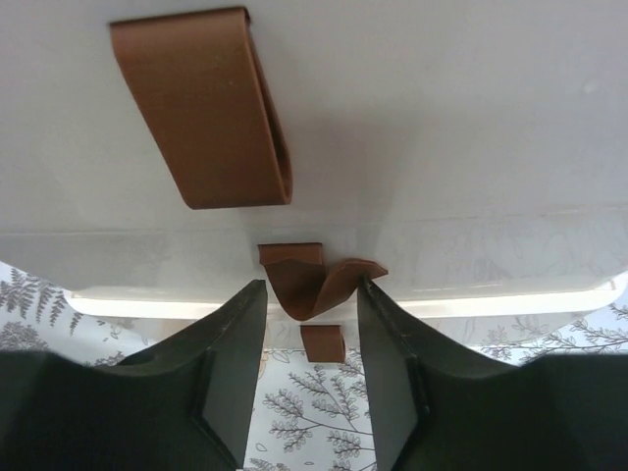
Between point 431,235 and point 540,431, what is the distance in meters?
0.088

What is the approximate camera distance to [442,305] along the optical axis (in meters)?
0.167

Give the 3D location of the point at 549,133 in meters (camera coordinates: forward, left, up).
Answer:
(0.075, -0.046, 0.021)

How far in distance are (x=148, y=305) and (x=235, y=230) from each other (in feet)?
0.315

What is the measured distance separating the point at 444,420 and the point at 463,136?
5.3cm

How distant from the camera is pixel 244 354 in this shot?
99mm

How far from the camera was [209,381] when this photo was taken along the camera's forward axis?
67mm

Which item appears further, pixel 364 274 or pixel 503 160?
pixel 364 274

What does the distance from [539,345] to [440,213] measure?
170 millimetres

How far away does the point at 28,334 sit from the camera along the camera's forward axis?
0.275 metres

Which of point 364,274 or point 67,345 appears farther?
point 67,345

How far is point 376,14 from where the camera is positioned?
0.176 feet

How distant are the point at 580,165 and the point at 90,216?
13.0 centimetres

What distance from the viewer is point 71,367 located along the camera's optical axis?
0.035m

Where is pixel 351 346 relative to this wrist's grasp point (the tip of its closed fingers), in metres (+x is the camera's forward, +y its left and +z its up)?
(0.084, -0.024, -0.046)

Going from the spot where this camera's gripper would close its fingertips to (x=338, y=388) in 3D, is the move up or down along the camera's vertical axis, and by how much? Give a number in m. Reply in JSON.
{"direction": "down", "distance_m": 0.070}

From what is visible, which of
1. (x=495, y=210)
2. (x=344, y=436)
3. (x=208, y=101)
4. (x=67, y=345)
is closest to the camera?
(x=208, y=101)

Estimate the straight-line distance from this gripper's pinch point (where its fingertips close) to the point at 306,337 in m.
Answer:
0.049

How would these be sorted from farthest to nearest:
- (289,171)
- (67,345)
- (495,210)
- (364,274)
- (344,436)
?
(67,345), (344,436), (364,274), (495,210), (289,171)

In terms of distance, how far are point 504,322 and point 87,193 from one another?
0.173 meters

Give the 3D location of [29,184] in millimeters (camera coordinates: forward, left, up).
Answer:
(101, 75, 15)

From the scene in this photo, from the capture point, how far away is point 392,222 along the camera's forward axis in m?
0.110

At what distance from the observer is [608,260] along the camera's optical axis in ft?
0.423

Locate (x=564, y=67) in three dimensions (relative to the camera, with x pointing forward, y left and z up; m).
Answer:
(0.061, -0.040, 0.028)

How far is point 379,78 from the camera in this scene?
0.064 m

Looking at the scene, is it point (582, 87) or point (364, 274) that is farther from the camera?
point (364, 274)

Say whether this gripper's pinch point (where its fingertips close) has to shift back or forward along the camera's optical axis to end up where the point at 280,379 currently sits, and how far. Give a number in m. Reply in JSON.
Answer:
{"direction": "forward", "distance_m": 0.089}
